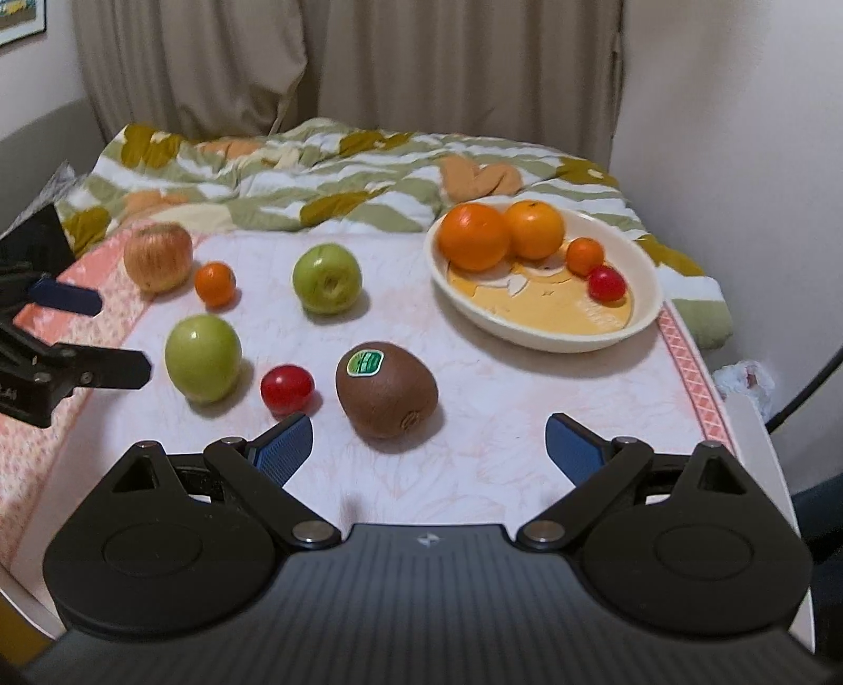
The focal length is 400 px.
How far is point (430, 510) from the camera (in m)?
0.187
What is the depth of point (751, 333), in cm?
60.1
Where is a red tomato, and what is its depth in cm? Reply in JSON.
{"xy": [288, 386], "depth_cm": 21.5}
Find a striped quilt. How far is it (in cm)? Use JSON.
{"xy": [329, 177], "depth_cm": 94.4}
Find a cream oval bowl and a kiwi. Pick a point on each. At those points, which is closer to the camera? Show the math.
Cream oval bowl: at (625, 255), depth ≈ 33.0 cm
Kiwi: at (388, 391), depth ≈ 19.9 cm
Depths: 19.9 < 33.0
Closer to the camera: kiwi
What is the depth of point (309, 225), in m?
0.767
